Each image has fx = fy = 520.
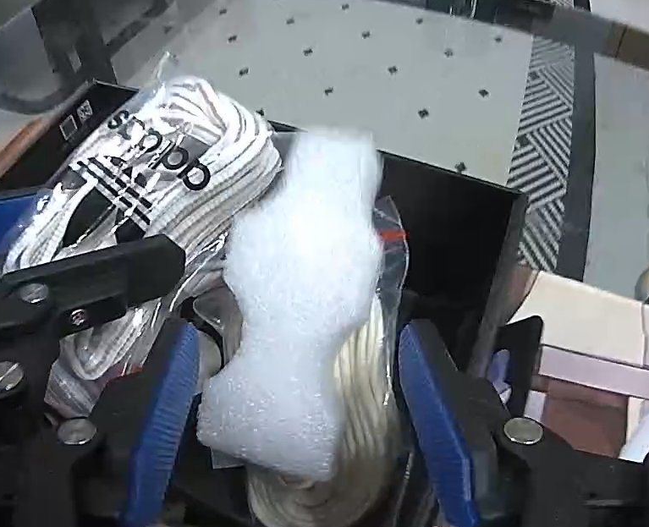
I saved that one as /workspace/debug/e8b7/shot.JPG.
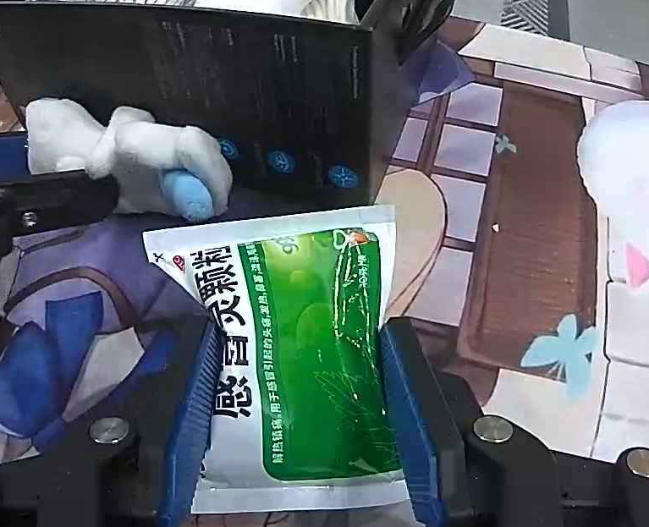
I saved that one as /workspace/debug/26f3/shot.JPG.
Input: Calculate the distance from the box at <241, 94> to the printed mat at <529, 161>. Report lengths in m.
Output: 0.11 m
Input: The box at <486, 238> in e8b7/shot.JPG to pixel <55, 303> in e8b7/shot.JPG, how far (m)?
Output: 0.13 m
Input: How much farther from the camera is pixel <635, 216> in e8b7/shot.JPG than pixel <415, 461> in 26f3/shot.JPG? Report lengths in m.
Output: 0.18 m
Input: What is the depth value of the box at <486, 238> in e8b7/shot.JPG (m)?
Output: 0.17 m
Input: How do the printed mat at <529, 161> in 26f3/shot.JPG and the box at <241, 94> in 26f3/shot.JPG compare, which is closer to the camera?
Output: the box
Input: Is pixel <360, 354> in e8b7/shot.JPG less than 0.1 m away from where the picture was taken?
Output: no
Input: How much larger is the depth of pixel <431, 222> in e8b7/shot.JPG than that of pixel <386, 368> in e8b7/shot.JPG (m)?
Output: 0.03 m
